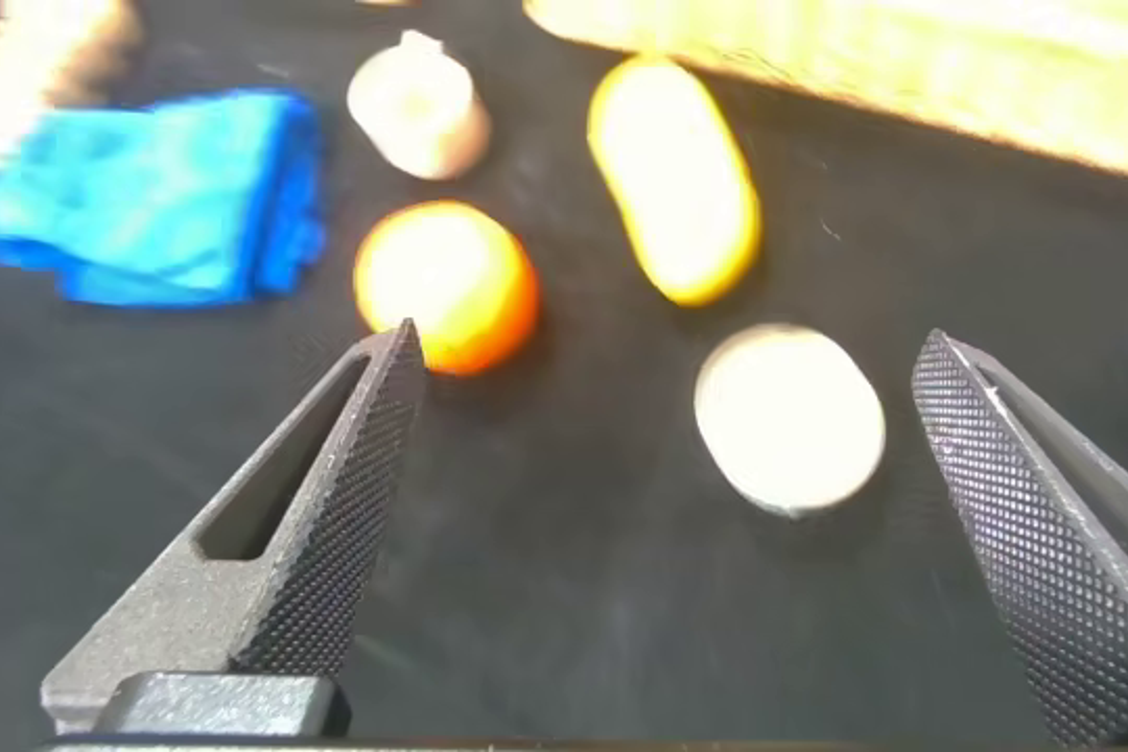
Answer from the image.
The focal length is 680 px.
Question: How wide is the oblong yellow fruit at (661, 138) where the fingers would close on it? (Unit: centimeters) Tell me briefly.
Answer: The physical width of the oblong yellow fruit at (661, 138) comes out to 5.7 centimetres.

